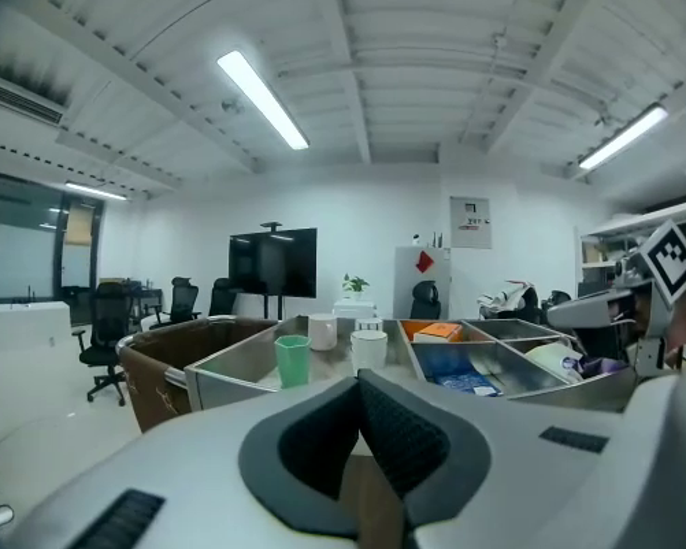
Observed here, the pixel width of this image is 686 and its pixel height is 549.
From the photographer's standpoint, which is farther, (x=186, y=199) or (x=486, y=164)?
(x=186, y=199)

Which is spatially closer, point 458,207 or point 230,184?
point 458,207

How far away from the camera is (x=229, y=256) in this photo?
2.319 meters

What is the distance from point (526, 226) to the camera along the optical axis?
6.252 ft

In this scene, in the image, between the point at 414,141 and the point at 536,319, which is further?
the point at 414,141

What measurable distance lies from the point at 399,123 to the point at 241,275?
2.409 m

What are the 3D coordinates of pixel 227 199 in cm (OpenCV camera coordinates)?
(-173.1, -112.0, 280.0)

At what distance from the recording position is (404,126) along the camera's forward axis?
1.880m

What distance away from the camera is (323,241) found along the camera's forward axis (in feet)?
8.094

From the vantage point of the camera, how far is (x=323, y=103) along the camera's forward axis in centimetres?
161.7

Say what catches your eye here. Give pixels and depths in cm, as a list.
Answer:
- white mug (370, 347): 39.1 cm
- green cup (293, 359): 34.2 cm

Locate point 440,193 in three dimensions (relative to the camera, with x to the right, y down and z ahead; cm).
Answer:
(112.5, -94.6, 216.7)

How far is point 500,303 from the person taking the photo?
1.076 meters

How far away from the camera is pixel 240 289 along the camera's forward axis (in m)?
2.273

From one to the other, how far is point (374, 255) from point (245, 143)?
84.32 inches

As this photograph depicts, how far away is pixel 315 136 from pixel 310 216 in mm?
969

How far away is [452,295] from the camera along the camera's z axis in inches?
77.61

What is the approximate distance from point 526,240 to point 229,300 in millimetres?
3762
